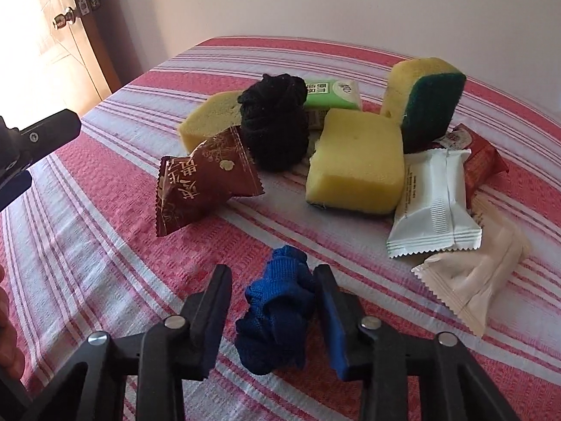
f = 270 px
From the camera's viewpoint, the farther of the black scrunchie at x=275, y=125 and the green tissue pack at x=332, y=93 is the green tissue pack.
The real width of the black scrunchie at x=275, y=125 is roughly 0.041 m.
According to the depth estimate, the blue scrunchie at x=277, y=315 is 0.088 m from the camera.
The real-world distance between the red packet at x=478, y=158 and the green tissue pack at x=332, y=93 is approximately 0.113 m.
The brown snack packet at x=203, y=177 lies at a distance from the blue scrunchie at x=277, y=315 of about 0.084 m.
